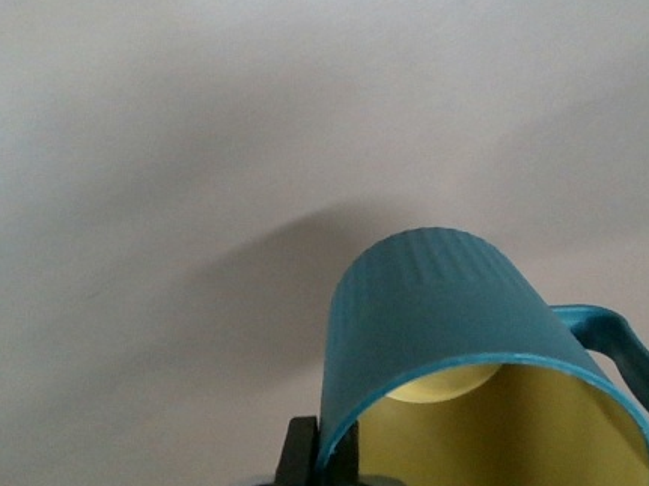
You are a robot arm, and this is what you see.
> How far is the teal-green cup at [466, 324] from where the picture was taken?
0.143 meters
> Quick one: depth of the point at [11, 357]?
0.347 meters
> What depth does the camera see the point at [229, 434] at?
0.371 meters
> is the camera less than 0.6 meters away from the point at [463, 56]
Yes
> Range to the point at [610, 447]?
0.158 meters
> How far is the point at [110, 479] from where the picture was taken?
0.383 meters
> What distance separates the point at [36, 45] from the camera?
0.284 meters
> What distance is the point at [65, 196] from the camera at?
0.312 meters
